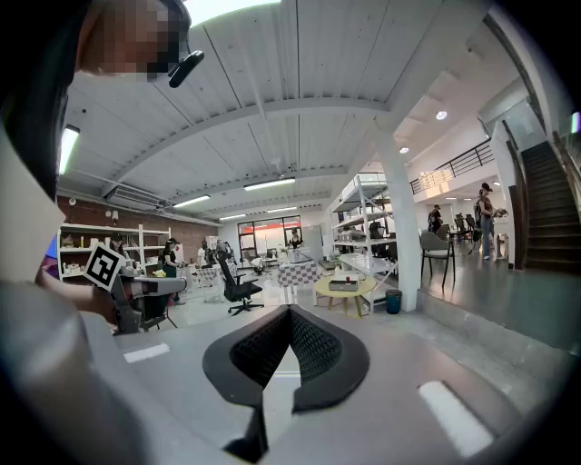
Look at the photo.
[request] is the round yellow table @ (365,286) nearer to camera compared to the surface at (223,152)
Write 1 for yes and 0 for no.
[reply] 1
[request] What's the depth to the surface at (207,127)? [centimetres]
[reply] Around 131.5 centimetres
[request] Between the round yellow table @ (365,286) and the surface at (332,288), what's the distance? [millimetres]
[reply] Around 294 millimetres
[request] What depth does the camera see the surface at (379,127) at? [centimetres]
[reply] Around 153.4 centimetres
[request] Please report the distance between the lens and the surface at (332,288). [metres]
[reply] Around 1.125 metres
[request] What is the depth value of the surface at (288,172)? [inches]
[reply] Around 127.4 inches
